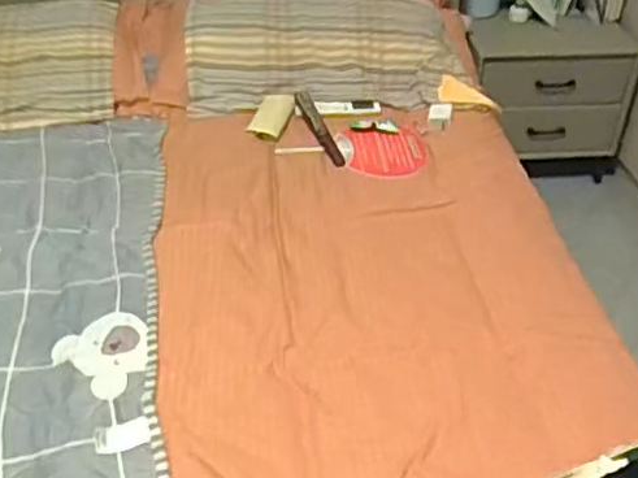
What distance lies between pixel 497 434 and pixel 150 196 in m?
0.807

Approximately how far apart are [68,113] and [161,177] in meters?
0.347

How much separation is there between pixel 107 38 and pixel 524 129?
1.320 m

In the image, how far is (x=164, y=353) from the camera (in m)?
1.157

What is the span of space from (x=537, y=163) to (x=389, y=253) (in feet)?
4.478

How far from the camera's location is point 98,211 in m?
1.454

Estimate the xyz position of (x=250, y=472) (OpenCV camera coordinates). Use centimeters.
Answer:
(-8.9, 30.3, 99.5)

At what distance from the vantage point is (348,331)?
1.224 metres

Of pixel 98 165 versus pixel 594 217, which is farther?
pixel 594 217

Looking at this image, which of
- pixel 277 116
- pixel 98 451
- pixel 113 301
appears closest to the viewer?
pixel 98 451

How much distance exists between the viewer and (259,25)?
1904mm

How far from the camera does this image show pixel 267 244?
1.402 metres

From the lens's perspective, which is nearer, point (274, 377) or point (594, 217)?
point (274, 377)

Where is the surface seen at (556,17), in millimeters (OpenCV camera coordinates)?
(798, -743, 2521)

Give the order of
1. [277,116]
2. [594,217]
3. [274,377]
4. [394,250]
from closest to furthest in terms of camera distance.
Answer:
[274,377], [394,250], [277,116], [594,217]

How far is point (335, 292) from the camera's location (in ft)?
4.261

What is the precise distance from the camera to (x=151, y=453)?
39.90 inches

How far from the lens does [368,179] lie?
1.584 metres

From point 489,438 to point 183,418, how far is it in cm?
42.3

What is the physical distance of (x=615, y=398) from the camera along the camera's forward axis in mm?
1097

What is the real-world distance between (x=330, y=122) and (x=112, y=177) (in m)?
0.505

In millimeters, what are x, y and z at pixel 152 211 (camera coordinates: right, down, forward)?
(-313, -53, 1452)

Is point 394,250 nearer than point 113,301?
No
